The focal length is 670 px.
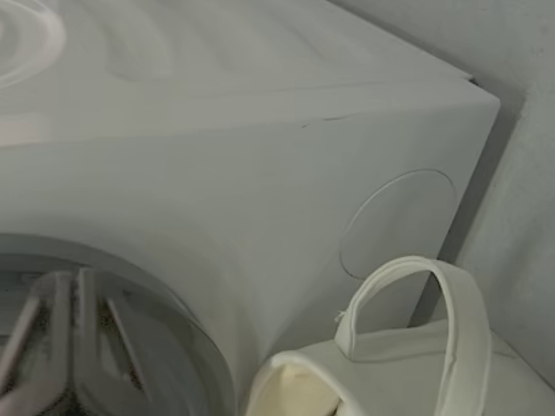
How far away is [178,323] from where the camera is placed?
477 millimetres

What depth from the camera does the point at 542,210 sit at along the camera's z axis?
0.580 metres

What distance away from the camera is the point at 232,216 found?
483mm

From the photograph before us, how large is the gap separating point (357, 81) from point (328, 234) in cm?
11.8

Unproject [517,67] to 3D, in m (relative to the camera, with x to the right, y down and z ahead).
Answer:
(0.177, -0.109, 0.580)

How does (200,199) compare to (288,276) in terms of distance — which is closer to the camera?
(200,199)

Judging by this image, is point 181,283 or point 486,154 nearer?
point 181,283

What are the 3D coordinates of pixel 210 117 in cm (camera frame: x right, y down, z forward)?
(-4.4, -6.0, 44.8)

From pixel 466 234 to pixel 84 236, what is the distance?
1.149ft

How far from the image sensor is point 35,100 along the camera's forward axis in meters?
0.423

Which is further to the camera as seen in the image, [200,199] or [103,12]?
[103,12]

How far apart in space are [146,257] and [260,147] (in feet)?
0.359

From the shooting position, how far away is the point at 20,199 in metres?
0.389

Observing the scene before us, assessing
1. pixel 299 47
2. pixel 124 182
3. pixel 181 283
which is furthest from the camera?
pixel 299 47

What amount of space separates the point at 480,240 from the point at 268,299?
0.631 ft

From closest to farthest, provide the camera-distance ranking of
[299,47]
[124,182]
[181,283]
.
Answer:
[124,182] → [181,283] → [299,47]

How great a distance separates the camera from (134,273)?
45.6 cm

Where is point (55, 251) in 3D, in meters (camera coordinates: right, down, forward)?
(-0.141, 0.028, 0.416)

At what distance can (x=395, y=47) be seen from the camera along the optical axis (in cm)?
61.6

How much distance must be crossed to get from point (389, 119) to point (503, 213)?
15.4cm

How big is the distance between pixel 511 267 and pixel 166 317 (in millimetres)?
292

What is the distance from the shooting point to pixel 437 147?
1.802 feet

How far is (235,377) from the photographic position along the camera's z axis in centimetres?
58.9
